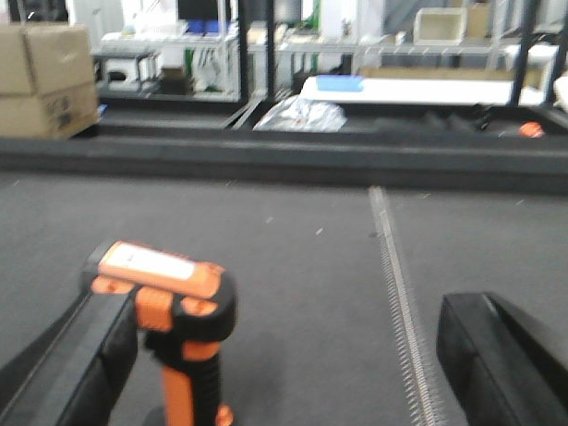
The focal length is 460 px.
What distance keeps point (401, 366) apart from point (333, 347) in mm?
73

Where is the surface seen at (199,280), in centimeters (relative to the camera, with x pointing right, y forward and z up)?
(-6.0, 33.1, -4.8)

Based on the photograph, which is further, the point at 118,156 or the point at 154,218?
the point at 118,156

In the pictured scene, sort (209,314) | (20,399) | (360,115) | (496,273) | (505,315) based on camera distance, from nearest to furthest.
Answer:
(20,399)
(505,315)
(209,314)
(496,273)
(360,115)

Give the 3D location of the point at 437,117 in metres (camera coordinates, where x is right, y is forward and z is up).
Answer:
(0.595, 1.785, 0.369)

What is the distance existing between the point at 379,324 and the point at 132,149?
0.663 metres

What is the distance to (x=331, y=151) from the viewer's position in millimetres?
924

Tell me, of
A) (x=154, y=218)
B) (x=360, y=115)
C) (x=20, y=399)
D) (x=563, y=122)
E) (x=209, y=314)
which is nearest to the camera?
(x=20, y=399)

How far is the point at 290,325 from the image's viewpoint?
54.6 centimetres

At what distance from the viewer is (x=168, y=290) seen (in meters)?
0.322

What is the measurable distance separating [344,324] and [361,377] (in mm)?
82

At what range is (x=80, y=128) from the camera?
1.188 m

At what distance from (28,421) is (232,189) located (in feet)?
2.816

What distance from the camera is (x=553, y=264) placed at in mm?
662

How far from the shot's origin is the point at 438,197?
0.886 meters

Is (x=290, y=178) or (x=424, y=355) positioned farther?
(x=290, y=178)

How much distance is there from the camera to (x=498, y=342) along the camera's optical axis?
0.096 m

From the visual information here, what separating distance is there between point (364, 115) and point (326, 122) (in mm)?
351

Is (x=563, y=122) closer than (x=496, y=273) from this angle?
No

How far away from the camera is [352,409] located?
437 millimetres

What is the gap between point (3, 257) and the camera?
27.06 inches

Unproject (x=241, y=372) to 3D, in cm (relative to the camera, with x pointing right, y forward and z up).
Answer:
(-4.3, 47.9, -16.4)

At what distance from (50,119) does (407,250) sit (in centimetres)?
84.3
